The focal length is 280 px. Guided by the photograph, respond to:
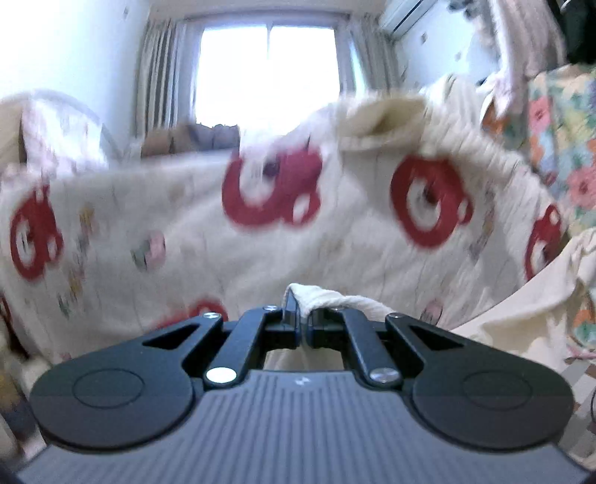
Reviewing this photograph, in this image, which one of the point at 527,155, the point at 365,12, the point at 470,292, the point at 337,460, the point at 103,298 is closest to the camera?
the point at 337,460

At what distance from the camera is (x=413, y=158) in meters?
0.591

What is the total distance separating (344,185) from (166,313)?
0.446m

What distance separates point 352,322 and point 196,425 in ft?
0.216

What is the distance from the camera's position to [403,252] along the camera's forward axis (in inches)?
22.56

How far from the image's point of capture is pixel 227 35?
2387 millimetres

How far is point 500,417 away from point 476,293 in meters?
0.684

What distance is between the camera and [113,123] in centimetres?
161.8

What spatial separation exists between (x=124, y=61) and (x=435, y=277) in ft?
8.605

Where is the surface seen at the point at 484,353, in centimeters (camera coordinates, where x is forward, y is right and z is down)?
(6.4, 5.2, 3.3)

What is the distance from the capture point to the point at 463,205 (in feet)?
1.953

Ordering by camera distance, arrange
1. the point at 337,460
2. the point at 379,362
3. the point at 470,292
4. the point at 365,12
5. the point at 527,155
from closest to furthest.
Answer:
the point at 337,460
the point at 379,362
the point at 470,292
the point at 527,155
the point at 365,12

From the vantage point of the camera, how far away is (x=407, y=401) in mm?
53

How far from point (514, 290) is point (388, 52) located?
9.039ft

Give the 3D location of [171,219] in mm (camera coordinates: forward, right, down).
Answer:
(541, -268, -38)

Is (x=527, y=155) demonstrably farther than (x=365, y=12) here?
No

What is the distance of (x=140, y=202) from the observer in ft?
1.764

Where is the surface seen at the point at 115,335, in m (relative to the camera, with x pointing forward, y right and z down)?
(0.491, -0.403, 0.210)

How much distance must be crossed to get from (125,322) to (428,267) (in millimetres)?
669

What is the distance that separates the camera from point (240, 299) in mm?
526

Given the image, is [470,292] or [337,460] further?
[470,292]

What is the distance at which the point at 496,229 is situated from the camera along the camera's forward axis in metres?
0.603
